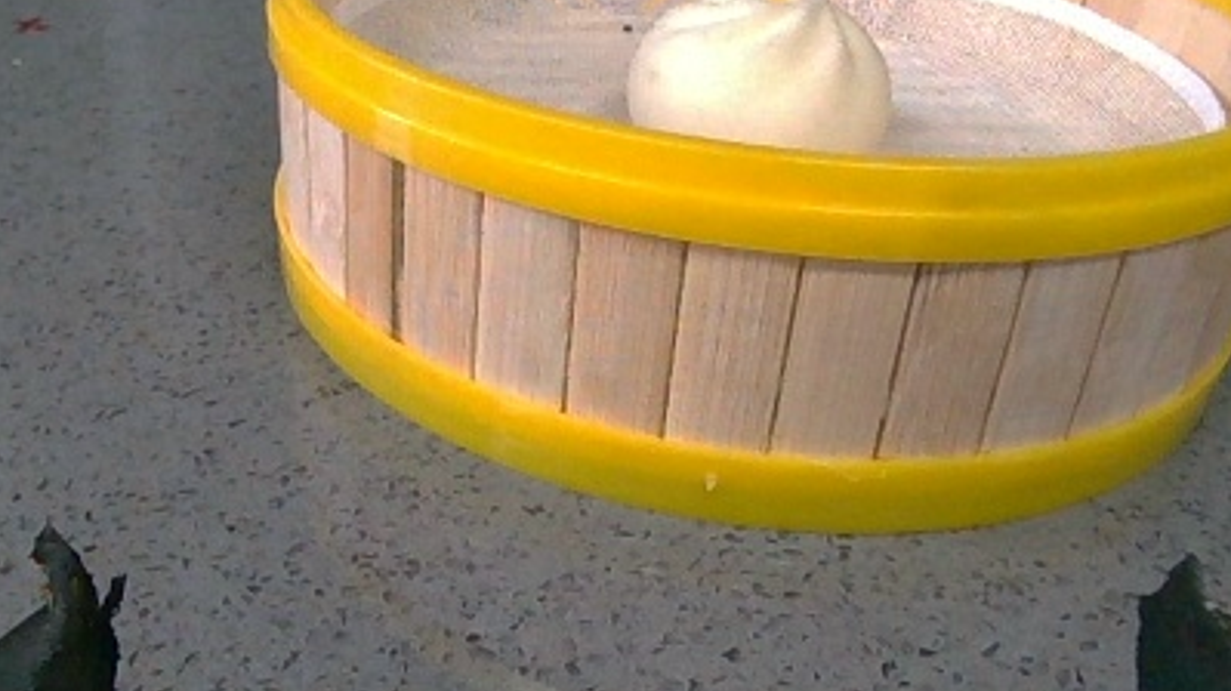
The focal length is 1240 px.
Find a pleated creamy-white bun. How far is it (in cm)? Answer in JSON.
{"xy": [760, 69], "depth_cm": 24.9}
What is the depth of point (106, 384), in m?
0.242
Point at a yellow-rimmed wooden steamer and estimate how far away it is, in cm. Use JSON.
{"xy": [754, 340], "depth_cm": 19.4}
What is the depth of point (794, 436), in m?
0.202
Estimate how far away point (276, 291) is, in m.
0.276
